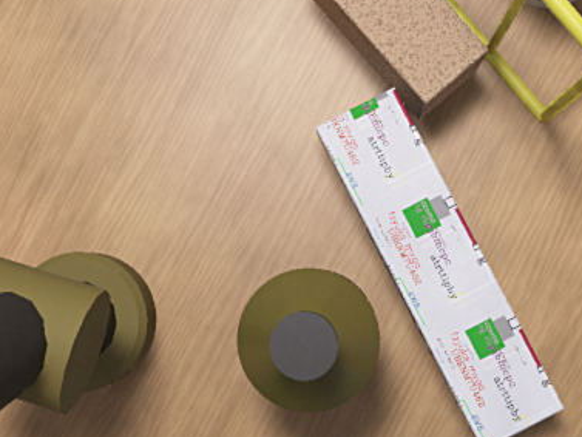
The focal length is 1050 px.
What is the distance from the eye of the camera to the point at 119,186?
0.617m

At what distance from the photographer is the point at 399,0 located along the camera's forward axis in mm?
551

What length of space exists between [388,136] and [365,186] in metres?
0.030

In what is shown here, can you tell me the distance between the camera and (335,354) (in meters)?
0.460

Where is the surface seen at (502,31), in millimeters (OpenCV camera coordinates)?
(110, -97, 541)

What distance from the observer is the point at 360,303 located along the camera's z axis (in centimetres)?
50.0

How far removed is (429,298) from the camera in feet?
1.851

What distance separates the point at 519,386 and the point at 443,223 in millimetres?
96

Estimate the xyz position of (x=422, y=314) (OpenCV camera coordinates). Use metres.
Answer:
(0.071, 0.051, 0.564)

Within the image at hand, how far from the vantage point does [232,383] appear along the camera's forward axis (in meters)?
0.607

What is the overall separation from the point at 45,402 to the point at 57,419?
0.503 feet

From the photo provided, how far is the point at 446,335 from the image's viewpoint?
22.15 inches

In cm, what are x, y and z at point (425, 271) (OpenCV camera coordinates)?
(7.2, 2.8, 56.5)

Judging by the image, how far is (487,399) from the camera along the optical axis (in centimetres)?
55.9

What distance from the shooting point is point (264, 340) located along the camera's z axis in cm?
48.6
